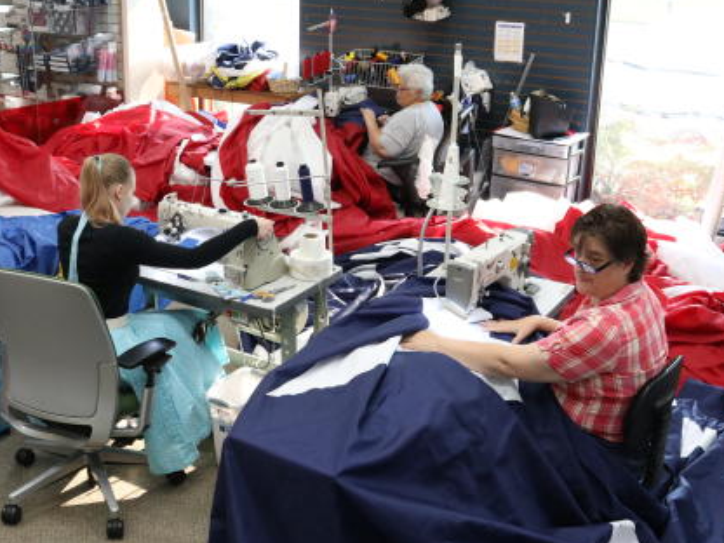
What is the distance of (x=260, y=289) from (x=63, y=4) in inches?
161

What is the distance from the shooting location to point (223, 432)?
3.01m

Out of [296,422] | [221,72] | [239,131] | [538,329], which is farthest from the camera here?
[221,72]

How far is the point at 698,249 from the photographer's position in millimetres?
4647

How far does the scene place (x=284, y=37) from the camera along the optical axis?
6889 mm

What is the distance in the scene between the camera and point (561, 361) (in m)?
2.23

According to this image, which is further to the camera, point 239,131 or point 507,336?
point 239,131

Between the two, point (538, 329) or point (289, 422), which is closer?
point (289, 422)

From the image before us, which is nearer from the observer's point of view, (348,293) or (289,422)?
(289,422)

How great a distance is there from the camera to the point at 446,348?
7.67ft

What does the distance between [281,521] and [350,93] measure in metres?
3.98

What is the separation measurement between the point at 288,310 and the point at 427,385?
101cm

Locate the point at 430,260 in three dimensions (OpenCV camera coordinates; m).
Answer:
(0.29, -0.05, 4.03)

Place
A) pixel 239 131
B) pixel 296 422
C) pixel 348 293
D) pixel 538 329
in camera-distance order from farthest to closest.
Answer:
pixel 239 131 → pixel 348 293 → pixel 538 329 → pixel 296 422

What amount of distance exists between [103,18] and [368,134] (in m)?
2.41

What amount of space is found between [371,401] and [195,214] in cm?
138

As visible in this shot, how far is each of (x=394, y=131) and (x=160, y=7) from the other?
2611 millimetres

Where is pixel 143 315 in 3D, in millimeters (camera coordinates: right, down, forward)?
(-730, 148, 3111)

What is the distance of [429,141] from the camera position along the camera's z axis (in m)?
4.82

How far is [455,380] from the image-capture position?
2.17 metres

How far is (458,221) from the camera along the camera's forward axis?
4.68 meters

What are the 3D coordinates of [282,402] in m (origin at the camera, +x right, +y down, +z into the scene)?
(-0.19, 0.31, 2.24)

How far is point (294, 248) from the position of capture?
3463mm
